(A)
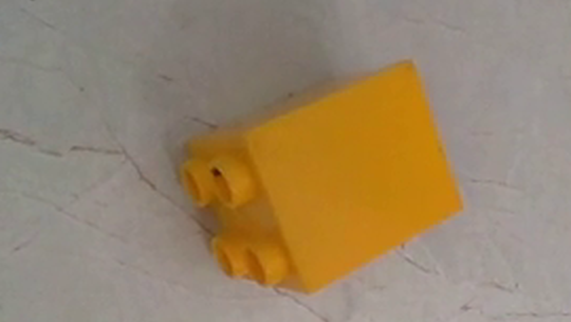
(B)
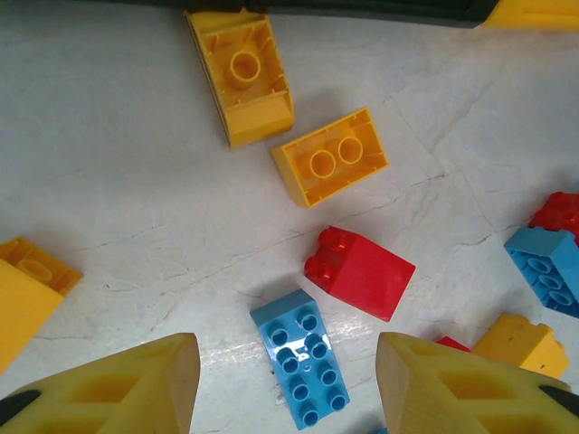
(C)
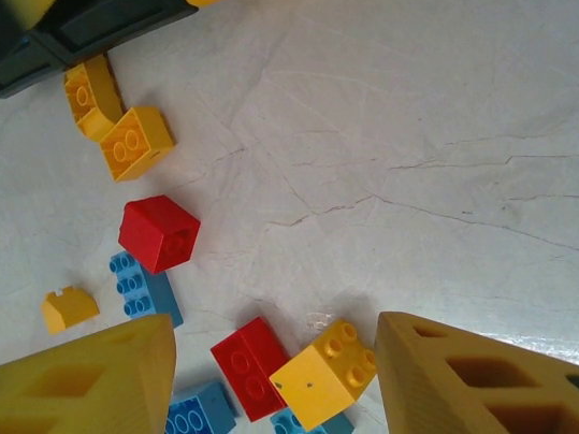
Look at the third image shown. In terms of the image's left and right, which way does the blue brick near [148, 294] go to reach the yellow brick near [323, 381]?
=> Right
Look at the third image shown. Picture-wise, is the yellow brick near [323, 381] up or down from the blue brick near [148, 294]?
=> Down
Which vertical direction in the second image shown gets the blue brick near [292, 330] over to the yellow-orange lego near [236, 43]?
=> Up
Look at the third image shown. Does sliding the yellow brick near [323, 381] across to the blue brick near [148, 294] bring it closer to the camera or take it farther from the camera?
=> Farther
